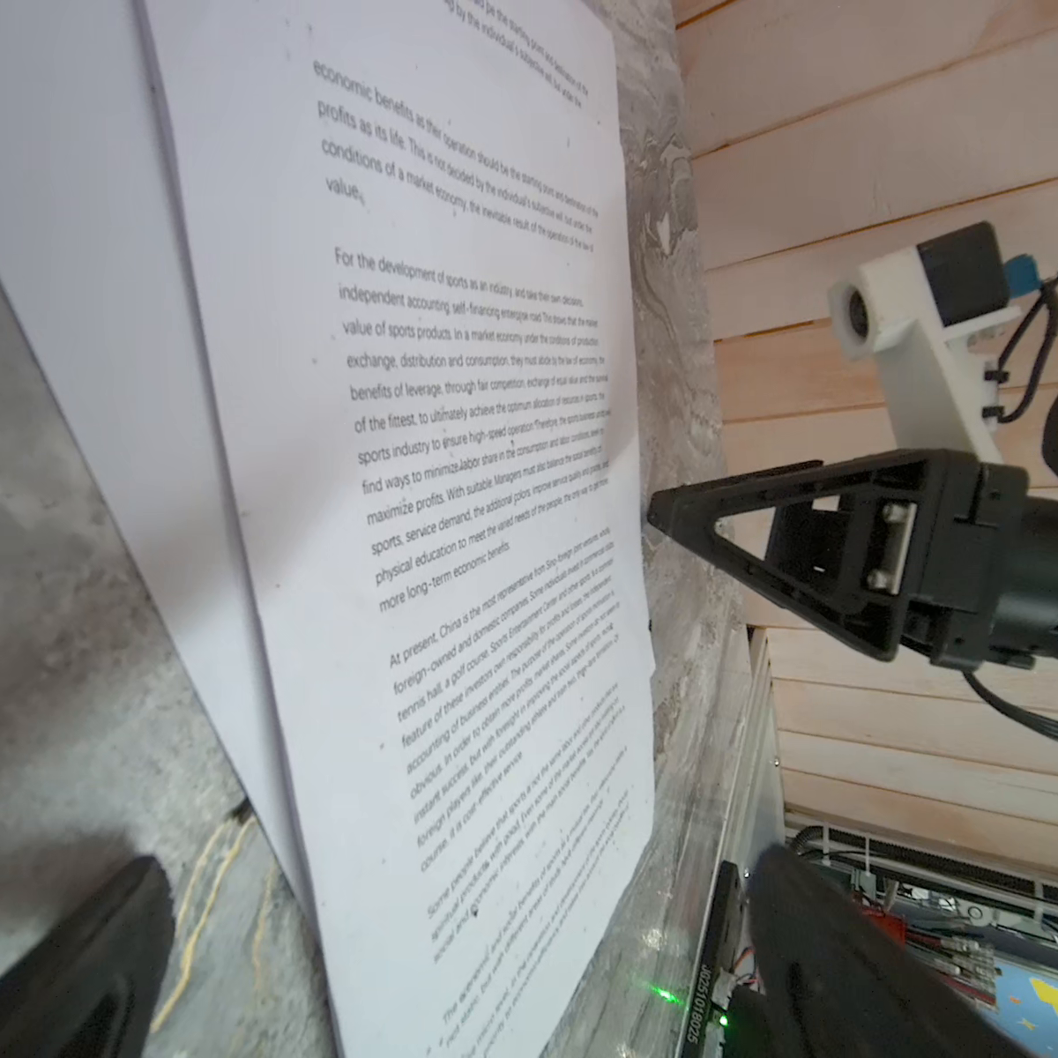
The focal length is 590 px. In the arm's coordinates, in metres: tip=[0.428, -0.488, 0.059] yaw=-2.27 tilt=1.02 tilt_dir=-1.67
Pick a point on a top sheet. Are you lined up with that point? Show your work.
Top sheet: at (395, 137)
Where the gripper would land if it went straight down: (284, 823)
Gap right in the picture ~ 0.024 m
Gap up in the picture ~ 0.143 m
Picture right, in the arm's axes = (cos(yaw), sin(yaw)) = (cos(-2.27), sin(-2.27)) = (-0.644, -0.765)
Picture up, in the arm's axes = (-sin(yaw), cos(yaw)) = (0.765, -0.644)
Move = gap right * picture right + gap up * picture up = 0.024 * (-0.644, -0.765) + 0.143 * (0.765, -0.644) = (0.094, -0.110) m
Target = tip + move = (0.428, -0.488) + (0.094, -0.110) = (0.522, -0.598) m
Length of the move = sqrt(0.094**2 + (-0.110)**2) = 0.145 m
Lined up (within 0.02 m)? 0.145 >= 0.02, so no
